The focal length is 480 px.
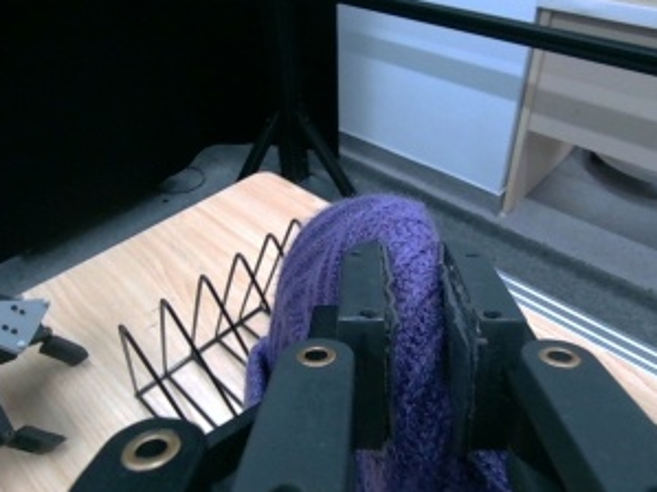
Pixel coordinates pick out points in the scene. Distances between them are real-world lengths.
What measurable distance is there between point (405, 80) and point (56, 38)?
1030mm

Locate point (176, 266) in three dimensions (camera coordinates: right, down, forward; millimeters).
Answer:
(-192, 27, 630)

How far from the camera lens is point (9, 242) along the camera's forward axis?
1490 mm

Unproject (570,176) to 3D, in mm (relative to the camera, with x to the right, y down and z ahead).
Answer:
(931, -267, 1761)

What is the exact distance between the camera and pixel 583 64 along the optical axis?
120.4cm

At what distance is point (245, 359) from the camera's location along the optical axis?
50.8 centimetres

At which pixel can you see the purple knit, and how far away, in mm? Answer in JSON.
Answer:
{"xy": [365, 222], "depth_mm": 136}

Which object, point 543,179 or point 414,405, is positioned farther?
point 543,179

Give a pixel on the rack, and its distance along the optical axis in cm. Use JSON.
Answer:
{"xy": [214, 317], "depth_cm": 55.9}

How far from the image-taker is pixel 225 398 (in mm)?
471

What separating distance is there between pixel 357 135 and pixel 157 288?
1479 millimetres

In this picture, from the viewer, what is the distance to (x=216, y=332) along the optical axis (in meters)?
0.540

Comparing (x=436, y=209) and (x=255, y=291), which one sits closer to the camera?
(x=255, y=291)

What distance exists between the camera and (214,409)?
0.467 m

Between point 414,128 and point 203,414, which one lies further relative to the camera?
point 414,128

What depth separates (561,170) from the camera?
180.0cm

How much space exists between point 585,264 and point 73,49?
1.597 m

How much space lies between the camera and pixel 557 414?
5.6 centimetres

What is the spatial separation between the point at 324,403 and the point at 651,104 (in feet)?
4.600
